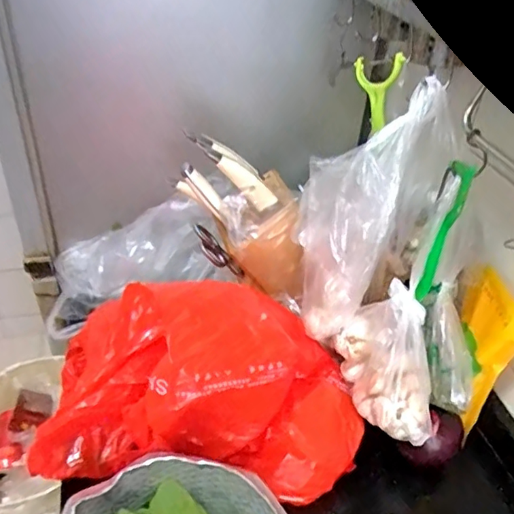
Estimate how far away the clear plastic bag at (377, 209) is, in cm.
56.9
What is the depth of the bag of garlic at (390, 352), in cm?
55.8
